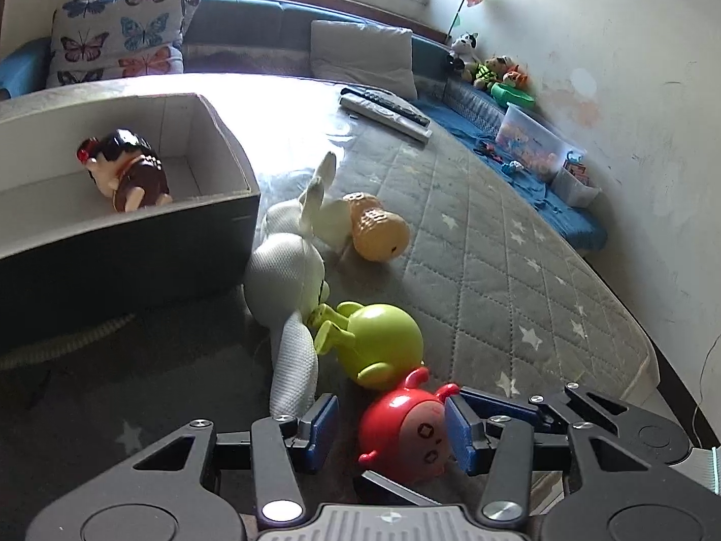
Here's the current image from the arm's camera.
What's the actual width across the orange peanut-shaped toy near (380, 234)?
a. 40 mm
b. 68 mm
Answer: a.
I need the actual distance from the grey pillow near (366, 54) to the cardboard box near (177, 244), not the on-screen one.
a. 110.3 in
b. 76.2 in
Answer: b.
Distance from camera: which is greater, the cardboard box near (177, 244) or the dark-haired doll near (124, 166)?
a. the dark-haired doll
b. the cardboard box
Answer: a.
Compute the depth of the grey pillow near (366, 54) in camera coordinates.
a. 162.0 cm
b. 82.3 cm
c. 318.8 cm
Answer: a.
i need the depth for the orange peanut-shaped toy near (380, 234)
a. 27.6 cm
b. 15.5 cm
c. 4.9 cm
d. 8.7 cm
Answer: a.
